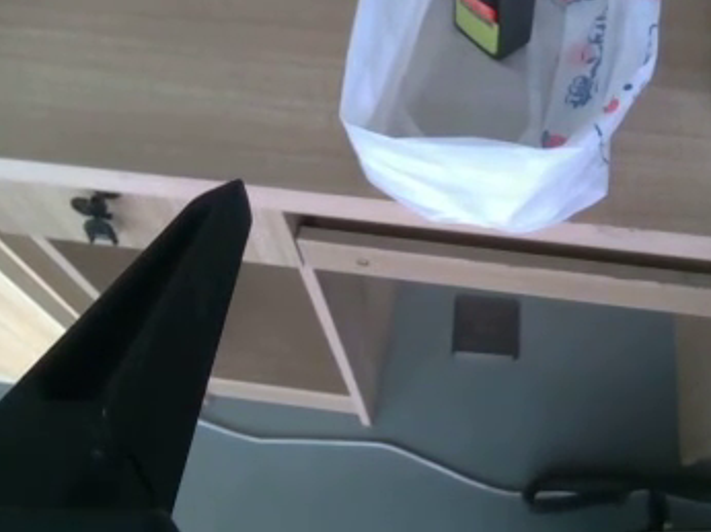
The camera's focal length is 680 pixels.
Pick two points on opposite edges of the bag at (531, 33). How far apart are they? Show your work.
Physical size ≈ 18.4 cm
Opposite edges: (357, 10), (656, 50)
Size in pixels = √((656 − 357)² + (50 − 10)²) = 302 px
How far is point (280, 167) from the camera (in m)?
0.462
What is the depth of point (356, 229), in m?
0.555
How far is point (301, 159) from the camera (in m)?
0.466
